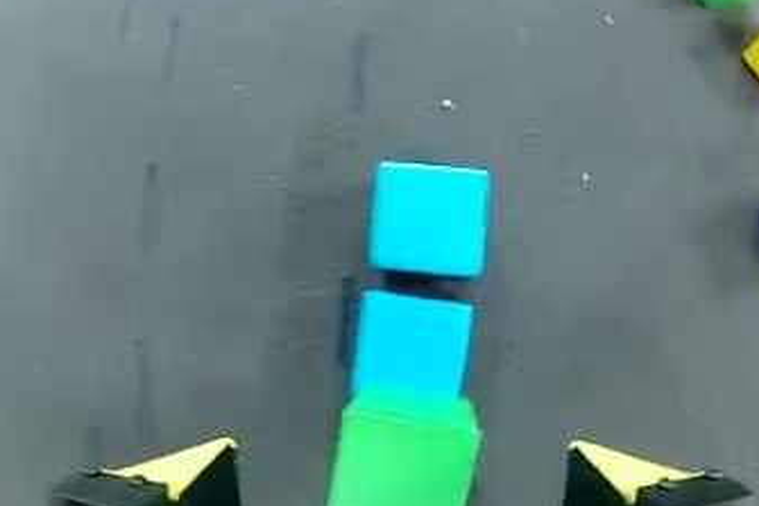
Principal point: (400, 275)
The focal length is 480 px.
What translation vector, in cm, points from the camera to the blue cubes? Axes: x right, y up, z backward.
(0.8, 1.5, -12.9)
